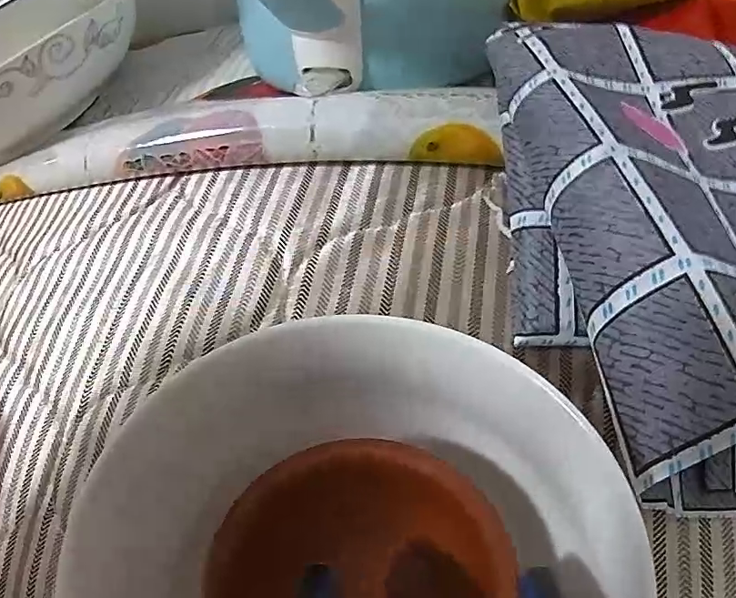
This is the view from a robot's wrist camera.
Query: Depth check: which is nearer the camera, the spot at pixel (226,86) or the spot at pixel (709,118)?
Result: The spot at pixel (709,118)
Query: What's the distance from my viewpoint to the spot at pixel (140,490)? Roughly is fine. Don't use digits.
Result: Eleven centimetres
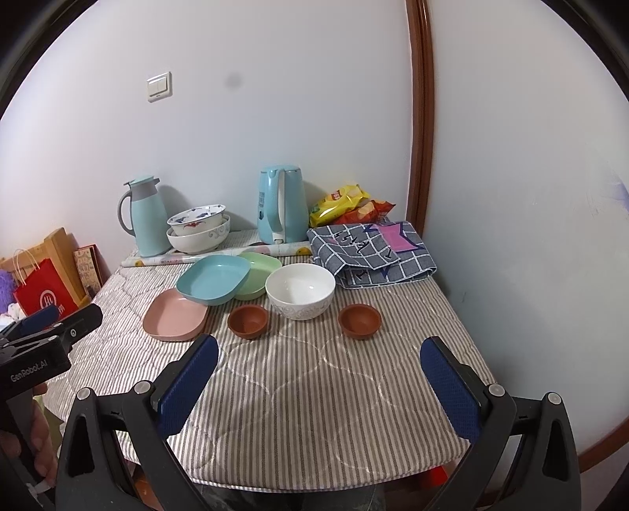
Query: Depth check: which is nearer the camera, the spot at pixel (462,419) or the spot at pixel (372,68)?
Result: The spot at pixel (462,419)
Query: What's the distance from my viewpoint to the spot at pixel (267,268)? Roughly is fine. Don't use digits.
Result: Fifty-five centimetres
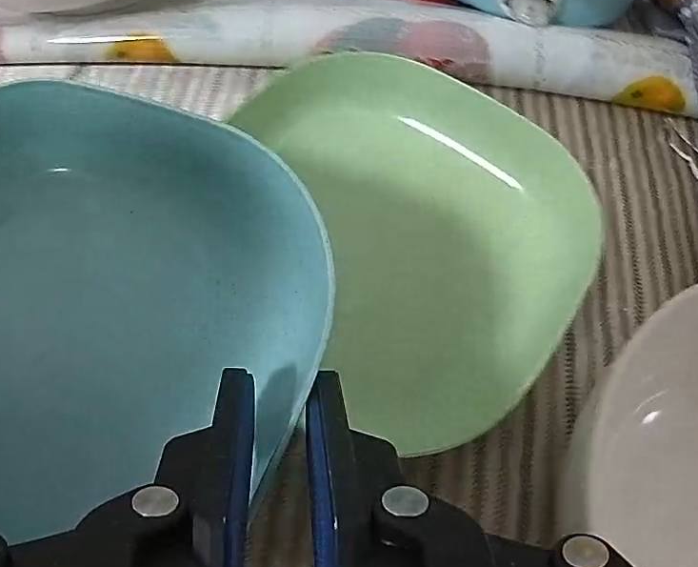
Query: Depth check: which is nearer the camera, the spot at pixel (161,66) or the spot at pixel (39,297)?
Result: The spot at pixel (39,297)
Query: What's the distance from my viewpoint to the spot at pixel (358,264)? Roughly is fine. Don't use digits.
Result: Twenty-two centimetres
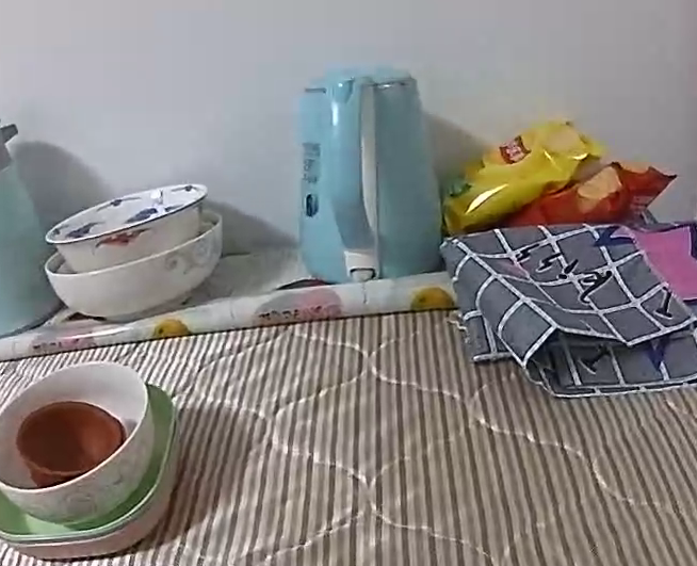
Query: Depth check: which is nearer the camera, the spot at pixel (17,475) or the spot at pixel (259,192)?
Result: The spot at pixel (17,475)
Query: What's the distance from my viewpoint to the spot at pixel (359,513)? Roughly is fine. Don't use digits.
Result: Thirty-nine centimetres
